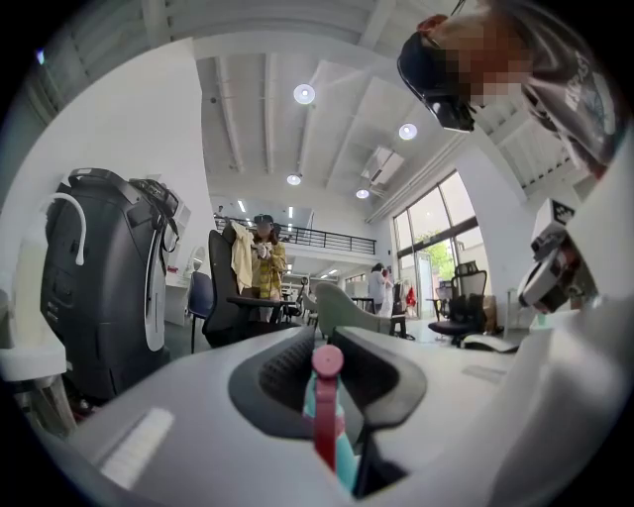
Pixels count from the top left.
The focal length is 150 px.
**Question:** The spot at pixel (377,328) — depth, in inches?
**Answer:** 22.6

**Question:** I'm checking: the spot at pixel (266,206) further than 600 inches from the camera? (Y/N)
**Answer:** N

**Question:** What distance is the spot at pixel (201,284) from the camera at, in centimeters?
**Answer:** 127.3

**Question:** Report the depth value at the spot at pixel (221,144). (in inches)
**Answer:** 172.8

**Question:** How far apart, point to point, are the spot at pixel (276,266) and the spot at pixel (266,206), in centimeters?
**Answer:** 672.9

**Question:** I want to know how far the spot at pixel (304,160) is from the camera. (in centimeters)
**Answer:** 543.5

